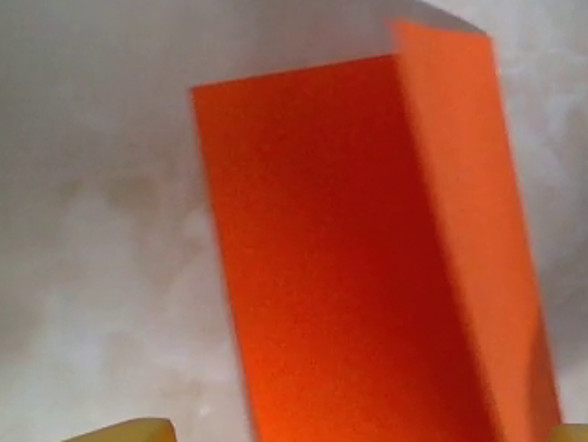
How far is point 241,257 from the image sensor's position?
136 mm

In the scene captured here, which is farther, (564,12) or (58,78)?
(564,12)

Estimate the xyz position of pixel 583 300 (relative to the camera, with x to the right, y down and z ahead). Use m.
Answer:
(0.098, 0.027, 0.239)

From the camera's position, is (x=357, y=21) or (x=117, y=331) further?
(x=357, y=21)

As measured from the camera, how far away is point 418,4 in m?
0.17

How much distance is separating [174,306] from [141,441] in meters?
0.05

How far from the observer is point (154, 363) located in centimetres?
13.0

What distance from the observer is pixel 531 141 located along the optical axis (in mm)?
209

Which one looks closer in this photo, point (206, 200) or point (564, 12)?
point (206, 200)

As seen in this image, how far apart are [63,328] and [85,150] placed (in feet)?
0.09

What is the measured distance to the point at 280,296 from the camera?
0.14 metres

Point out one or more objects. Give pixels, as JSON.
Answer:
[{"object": "standing folded sheet", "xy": [359, 300]}]

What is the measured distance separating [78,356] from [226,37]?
0.06m

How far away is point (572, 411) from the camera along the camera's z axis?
24.0 cm

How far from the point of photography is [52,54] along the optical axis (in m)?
0.11

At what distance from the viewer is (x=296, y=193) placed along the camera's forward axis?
0.13m

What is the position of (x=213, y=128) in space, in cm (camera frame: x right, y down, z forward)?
(-1.4, -1.7, 13.1)
